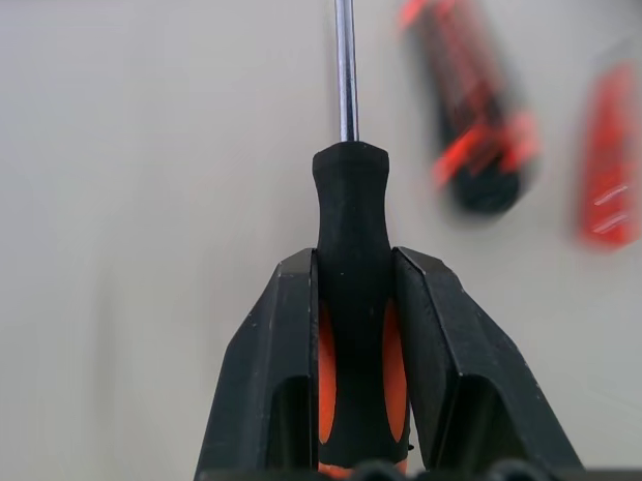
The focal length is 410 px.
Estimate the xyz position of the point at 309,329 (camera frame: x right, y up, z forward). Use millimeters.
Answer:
(-2, -14, 66)

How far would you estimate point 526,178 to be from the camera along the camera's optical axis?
0.529 ft

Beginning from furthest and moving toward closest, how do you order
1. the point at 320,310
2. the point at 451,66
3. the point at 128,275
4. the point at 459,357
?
the point at 451,66
the point at 128,275
the point at 320,310
the point at 459,357

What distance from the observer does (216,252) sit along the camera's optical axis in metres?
0.147

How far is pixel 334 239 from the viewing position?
0.305 ft

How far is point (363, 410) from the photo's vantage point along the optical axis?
0.276 ft

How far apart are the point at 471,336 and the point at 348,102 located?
0.248 ft

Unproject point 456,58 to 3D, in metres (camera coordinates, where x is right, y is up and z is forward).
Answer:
(0.058, 0.079, 0.176)

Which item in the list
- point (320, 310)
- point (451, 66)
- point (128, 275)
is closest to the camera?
point (320, 310)

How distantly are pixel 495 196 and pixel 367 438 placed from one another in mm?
109

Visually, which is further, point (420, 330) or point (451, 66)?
point (451, 66)

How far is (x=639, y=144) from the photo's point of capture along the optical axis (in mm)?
168

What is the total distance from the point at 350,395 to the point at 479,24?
7.14 inches

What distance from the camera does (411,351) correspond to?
79 mm

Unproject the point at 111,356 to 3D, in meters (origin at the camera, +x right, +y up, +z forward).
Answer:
(-0.069, -0.038, 0.135)

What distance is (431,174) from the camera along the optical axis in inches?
6.30

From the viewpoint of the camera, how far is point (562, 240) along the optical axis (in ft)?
0.505

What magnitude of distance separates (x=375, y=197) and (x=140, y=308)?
0.093m

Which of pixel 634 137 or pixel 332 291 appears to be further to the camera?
pixel 634 137

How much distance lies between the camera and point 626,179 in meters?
0.162

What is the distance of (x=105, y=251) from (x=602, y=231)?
18.6cm

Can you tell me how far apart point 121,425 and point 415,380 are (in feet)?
0.326

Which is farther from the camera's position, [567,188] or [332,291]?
[567,188]
